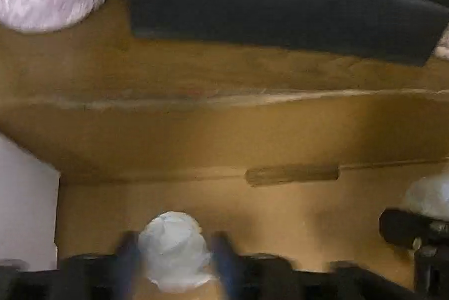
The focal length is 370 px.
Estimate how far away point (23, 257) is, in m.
0.150
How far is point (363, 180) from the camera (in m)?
0.208
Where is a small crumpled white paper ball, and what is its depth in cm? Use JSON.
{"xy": [174, 253], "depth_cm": 16.0}
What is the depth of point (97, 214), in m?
0.193
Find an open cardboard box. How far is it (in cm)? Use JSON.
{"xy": [229, 139], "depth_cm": 18.5}
